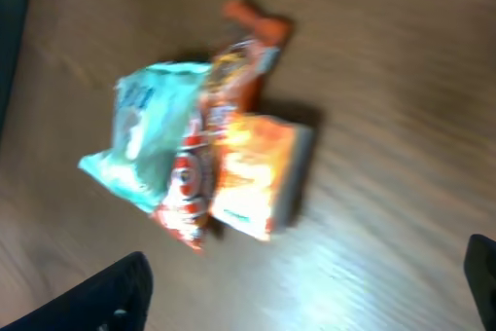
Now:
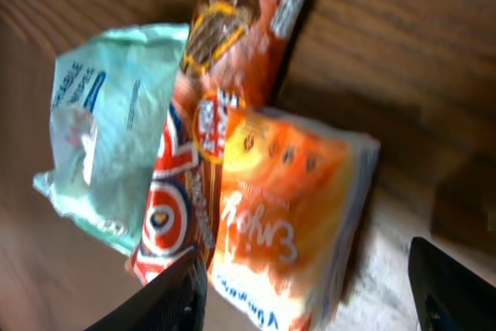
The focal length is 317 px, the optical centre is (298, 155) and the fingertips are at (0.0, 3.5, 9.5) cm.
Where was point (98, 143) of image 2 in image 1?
[145, 131]
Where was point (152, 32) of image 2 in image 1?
[181, 67]
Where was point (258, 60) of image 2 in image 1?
[248, 86]
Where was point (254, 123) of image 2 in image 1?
[246, 118]
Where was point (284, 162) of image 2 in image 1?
[262, 137]
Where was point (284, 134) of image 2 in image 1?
[262, 123]
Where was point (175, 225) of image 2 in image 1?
[193, 180]
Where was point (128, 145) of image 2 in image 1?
[162, 133]
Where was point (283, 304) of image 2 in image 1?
[262, 208]
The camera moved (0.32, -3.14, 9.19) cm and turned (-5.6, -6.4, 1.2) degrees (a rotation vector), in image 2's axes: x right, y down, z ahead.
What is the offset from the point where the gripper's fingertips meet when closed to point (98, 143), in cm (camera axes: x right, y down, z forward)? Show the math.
Same point in image 1: (145, 131)
Lens distortion: small
Without the rotation = (145, 131) rotated by (5.6, 6.4, -1.2) degrees = (184, 104)
Shift in x = 184 - 98 = 86 px
Pixels from centre = 184 - 298 = -114 px
Depth = (focal length * move right - pixels from centre * move ahead) / shift = (317 * 0.32 - (-114) * 9.19) / 86 = (101.44 - (-1047.66)) / 86 = 1149.1 / 86 = 13.4 cm
Right of the camera = (x - centre x) * depth / focal length = (98 - 298) * 13.4 / 317 = -8.5 cm
Down from the camera = (y - centre y) * depth / focal length = (143 - 155) * 13.4 / 317 = -0.5 cm
From the fingertips = (right, down, depth) - fingertips = (-8.5, -0.5, 13.4) - (0.0, 3.5, 9.5) = (-8.5, -4.0, 3.9) cm
Between the fingers? no
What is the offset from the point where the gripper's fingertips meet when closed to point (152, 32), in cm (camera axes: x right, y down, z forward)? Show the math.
Same point in image 1: (181, 67)
Lens distortion: small
Without the rotation = (181, 67) rotated by (5.6, 6.4, -1.2) degrees = (215, 38)
Shift in x = 215 - 152 = 63 px
Pixels from centre = 215 - 298 = -83 px
Depth = (focal length * move right - pixels from centre * move ahead) / shift = (317 * 0.32 - (-83) * 9.19) / 63 = (101.44 - (-762.77)) / 63 = 864.21 / 63 = 13.7 cm
Right of the camera = (x - centre x) * depth / focal length = (152 - 298) * 13.7 / 317 = -6.3 cm
Down from the camera = (y - centre y) * depth / focal length = (32 - 155) * 13.7 / 317 = -5.3 cm
From the fingertips = (right, down, depth) - fingertips = (-6.3, -5.3, 13.7) - (0.0, 3.5, 9.5) = (-6.3, -8.8, 4.2) cm
Between the fingers? no
